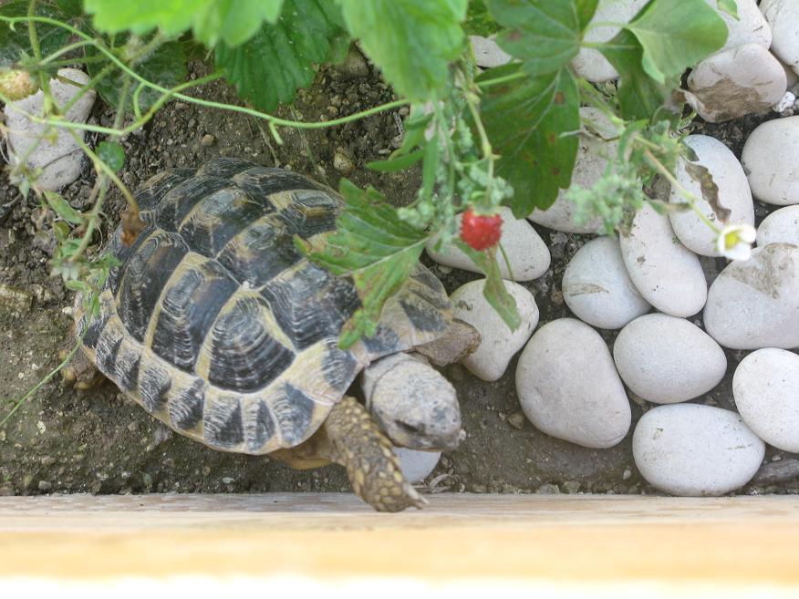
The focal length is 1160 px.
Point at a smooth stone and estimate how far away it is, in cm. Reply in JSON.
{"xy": [695, 449], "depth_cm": 46.2}
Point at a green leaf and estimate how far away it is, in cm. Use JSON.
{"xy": [368, 255], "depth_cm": 35.2}
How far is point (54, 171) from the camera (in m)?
0.50
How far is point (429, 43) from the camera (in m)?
0.31
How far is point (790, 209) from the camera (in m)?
0.47
